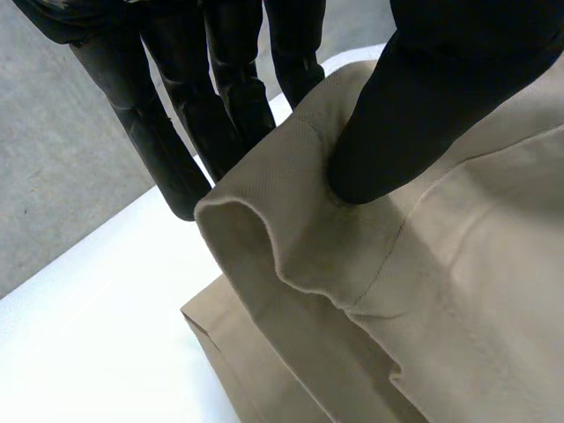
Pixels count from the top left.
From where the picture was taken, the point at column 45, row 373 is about 38.8 cm away.
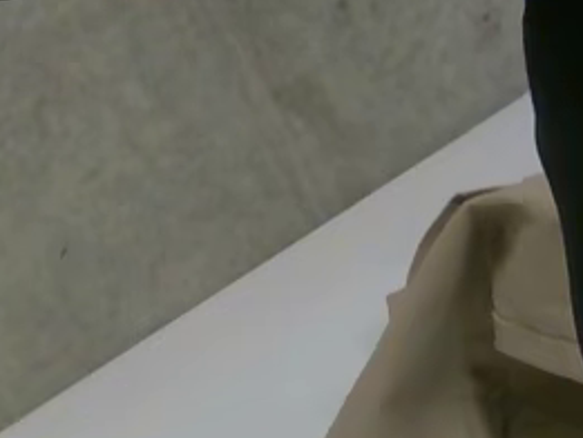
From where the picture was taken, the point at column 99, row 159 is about 70.4 cm away.
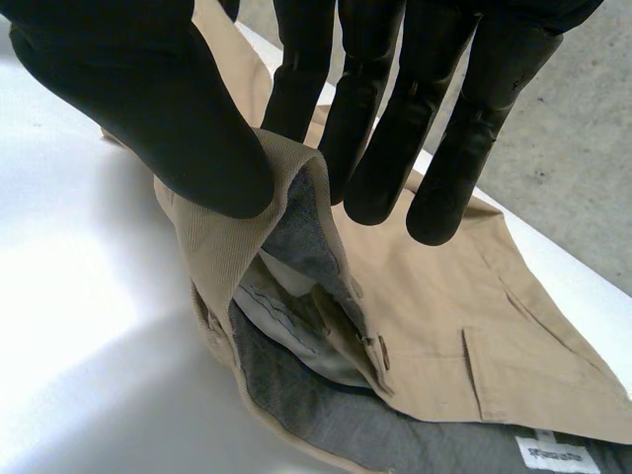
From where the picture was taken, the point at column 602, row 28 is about 54.6 cm away.
